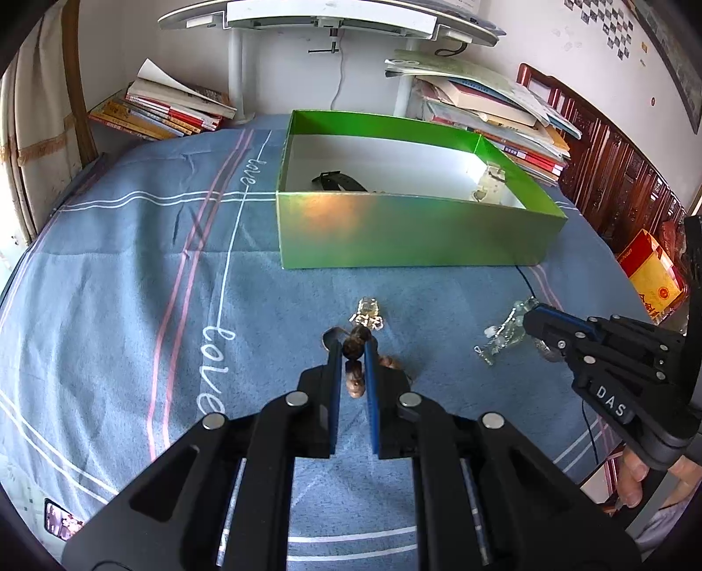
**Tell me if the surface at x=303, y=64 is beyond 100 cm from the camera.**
No.

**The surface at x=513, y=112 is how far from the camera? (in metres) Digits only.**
0.323

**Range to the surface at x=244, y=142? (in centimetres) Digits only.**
36.8

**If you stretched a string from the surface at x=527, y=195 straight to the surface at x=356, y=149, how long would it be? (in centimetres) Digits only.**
23.0

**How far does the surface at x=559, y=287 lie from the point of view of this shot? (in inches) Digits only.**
9.7

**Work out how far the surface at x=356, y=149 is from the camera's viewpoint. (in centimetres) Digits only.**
33.8

